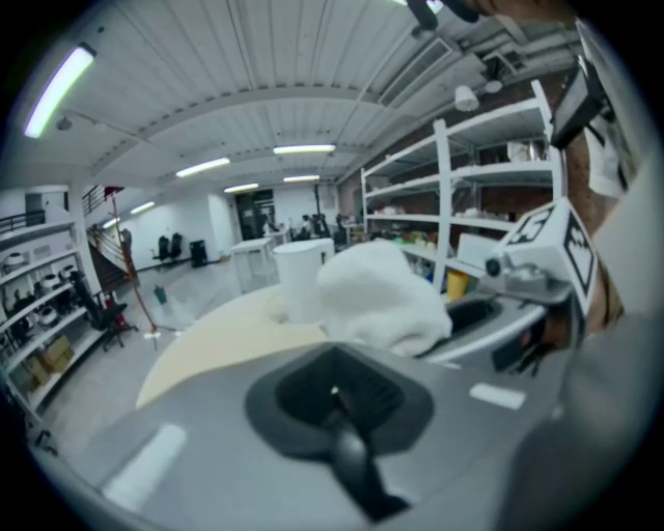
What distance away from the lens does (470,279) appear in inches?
51.94

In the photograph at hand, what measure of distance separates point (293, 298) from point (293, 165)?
5025 mm

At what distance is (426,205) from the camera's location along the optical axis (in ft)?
6.46

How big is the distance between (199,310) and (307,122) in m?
3.66

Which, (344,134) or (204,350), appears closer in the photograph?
(204,350)

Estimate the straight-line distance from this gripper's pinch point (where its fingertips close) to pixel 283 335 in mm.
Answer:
399

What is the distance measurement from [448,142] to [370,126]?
2.01 m

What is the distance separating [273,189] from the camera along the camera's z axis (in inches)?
200.91

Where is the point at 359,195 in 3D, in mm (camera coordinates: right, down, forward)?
(659, -1767, 3762)

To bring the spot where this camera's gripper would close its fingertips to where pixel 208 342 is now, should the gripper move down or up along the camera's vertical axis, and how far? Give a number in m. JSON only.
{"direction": "down", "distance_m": 0.202}

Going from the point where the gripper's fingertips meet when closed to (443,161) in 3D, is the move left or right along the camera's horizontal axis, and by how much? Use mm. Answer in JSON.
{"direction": "right", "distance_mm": 999}

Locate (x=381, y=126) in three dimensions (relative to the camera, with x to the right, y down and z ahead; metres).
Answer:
(0.921, -2.688, 2.359)

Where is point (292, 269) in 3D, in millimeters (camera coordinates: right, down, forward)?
(-119, 13, 438)

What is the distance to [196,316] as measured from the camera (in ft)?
5.80

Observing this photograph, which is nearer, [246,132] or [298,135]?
[246,132]

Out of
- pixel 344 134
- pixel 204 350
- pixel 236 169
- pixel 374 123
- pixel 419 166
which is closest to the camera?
pixel 204 350

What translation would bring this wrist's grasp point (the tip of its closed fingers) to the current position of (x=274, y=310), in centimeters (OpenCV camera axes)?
(-23.5, 12.4, 45.5)

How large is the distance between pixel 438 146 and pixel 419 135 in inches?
48.45

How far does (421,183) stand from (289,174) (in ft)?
14.94

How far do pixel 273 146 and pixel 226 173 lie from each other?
192.1cm

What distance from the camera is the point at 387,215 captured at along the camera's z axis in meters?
2.39

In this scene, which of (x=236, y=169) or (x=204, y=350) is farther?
(x=236, y=169)

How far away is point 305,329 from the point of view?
0.46 m

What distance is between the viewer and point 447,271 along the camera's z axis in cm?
147.9

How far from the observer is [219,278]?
306.3 cm

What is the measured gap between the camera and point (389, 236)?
8.422ft

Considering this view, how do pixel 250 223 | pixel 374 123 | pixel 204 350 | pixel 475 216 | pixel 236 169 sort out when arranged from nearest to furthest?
pixel 204 350 < pixel 475 216 < pixel 374 123 < pixel 236 169 < pixel 250 223
